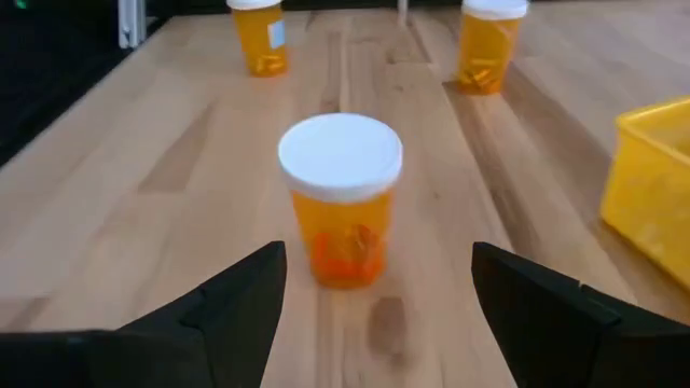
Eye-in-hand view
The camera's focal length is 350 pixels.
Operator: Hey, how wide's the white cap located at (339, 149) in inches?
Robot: A gripper closing on the white cap located at (339, 149) needs an opening of about 1.7 inches.
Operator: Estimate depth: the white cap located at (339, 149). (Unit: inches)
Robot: The white cap located at (339, 149) has a depth from the camera of 4.9 inches.
